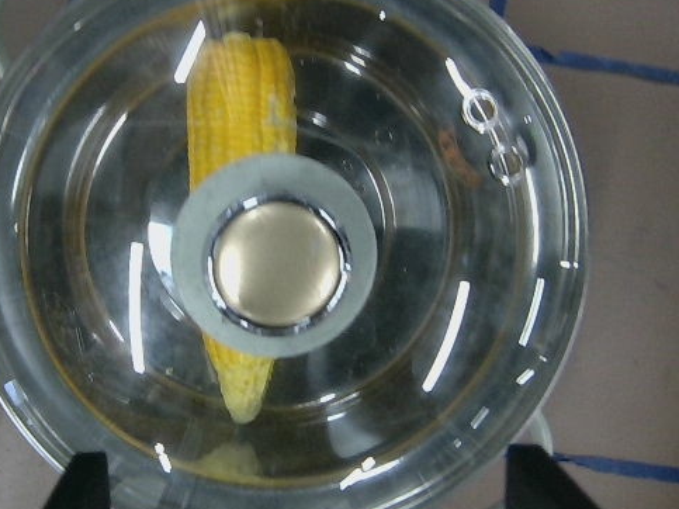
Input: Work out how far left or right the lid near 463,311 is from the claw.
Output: 8.4 cm to the right or so.
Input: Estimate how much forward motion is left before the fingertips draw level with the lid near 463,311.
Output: The lid near 463,311 is 14.4 cm ahead.
